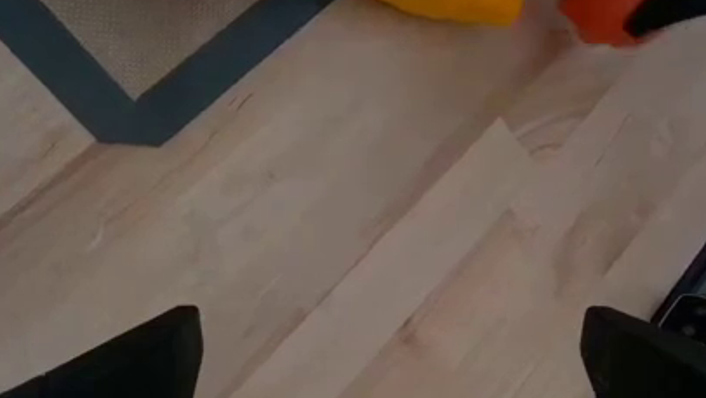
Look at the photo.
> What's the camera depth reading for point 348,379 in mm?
317 mm
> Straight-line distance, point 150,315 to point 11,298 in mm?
62 mm
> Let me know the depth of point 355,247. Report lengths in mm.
322 mm
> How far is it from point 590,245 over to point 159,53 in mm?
304 mm
